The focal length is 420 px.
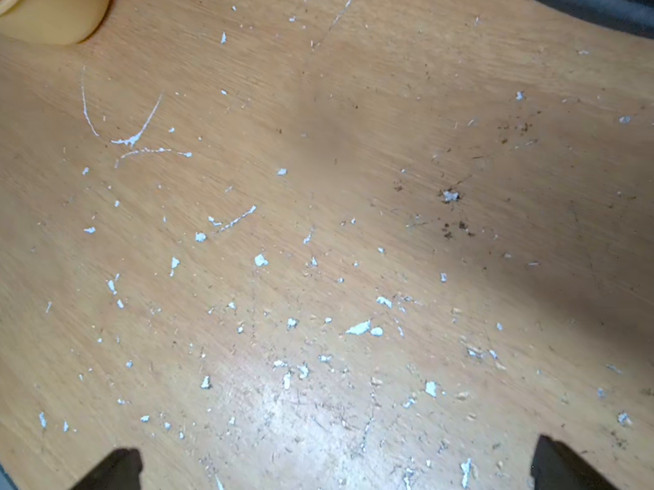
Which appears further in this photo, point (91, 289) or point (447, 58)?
point (91, 289)

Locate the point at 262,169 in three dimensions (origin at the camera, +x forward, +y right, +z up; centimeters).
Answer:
(26.3, -4.0, 4.5)

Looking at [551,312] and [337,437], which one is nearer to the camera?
[551,312]

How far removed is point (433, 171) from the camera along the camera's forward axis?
0.220 metres

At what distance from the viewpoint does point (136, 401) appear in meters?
0.282

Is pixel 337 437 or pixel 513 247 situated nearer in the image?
pixel 513 247

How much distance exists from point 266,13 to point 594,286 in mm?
245

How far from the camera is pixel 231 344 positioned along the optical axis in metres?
0.257

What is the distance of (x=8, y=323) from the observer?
1.131ft

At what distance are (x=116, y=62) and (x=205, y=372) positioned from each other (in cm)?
24.1

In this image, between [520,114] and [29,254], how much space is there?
0.376 m

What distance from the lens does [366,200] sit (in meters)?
0.233

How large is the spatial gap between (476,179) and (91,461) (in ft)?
1.001

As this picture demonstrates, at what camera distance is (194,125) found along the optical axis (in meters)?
0.289

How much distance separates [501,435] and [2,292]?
0.393 m

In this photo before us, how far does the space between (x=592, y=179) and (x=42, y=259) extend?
0.385m

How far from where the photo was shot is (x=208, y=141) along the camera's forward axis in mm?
283

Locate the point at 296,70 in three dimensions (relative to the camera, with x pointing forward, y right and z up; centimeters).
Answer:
(26.1, -1.9, 10.4)

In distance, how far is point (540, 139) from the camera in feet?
0.660

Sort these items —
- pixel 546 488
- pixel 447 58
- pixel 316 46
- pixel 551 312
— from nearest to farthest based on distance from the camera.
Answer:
pixel 546 488 < pixel 551 312 < pixel 447 58 < pixel 316 46

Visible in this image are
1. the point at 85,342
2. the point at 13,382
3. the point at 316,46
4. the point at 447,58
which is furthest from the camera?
the point at 13,382

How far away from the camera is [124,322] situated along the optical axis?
0.294 metres

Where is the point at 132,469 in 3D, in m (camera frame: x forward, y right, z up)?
(0.102, -0.047, -0.050)
